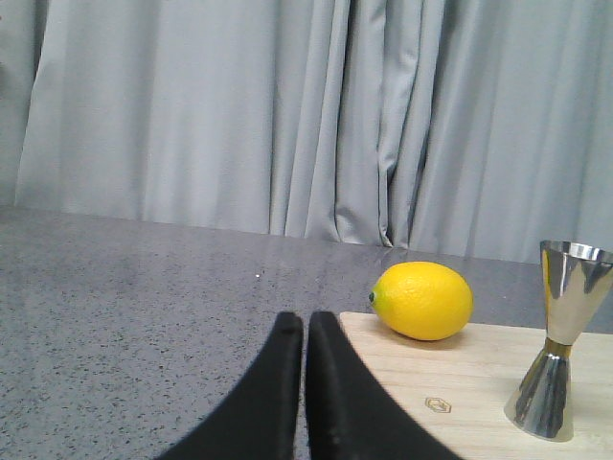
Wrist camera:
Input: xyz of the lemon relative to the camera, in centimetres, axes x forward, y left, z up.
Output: (37.4, -9.1, -7.1)
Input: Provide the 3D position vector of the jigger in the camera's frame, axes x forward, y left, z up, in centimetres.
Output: (29.4, -15.7, -8.0)
